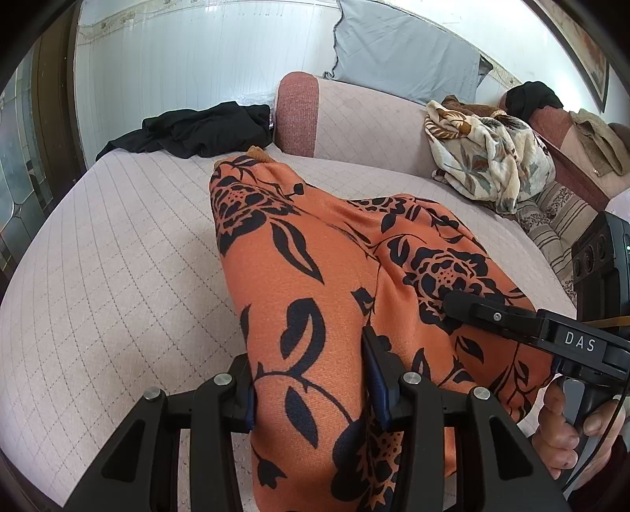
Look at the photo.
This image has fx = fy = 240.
Point (250, 389) and point (217, 151): which of them is farther from the lens?
point (217, 151)
Estimate depth: point (355, 64). I need it in mm.
524
How much further away from here is point (430, 158) than point (198, 115) (mm)?
177
Nearer to camera: point (293, 187), or point (245, 138)?
point (293, 187)
Estimate, in the real 3D scene, the distance from point (293, 187) to point (198, 115). I need it in mm.
434
